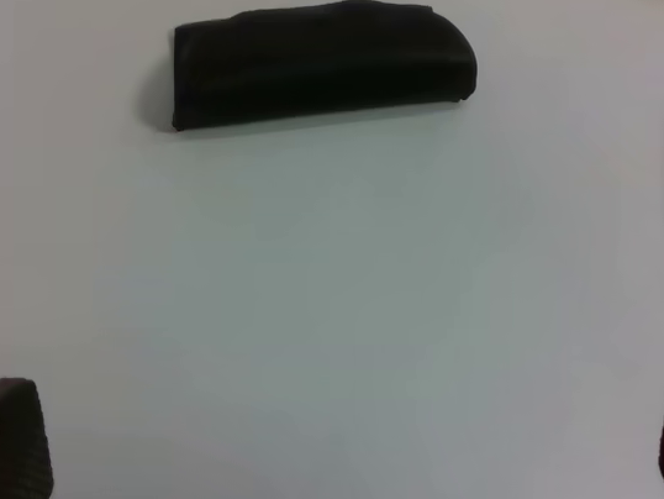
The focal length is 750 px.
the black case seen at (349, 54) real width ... 0.060 m
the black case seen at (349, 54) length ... 0.168 m
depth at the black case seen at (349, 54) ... 0.419 m
